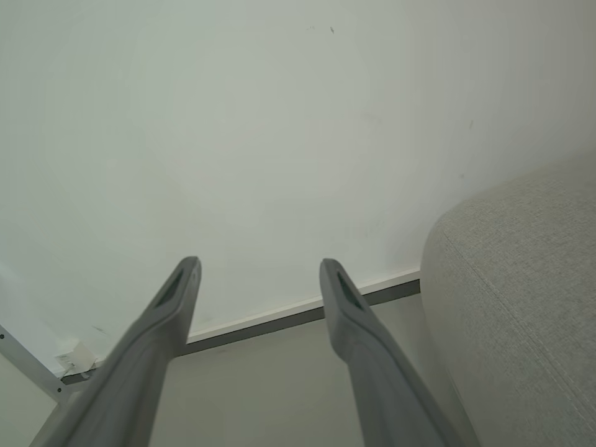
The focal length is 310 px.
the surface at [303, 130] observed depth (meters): 0.602
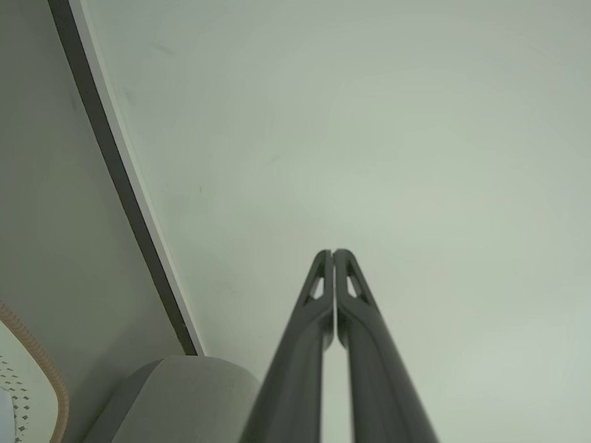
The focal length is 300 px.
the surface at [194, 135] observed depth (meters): 0.648
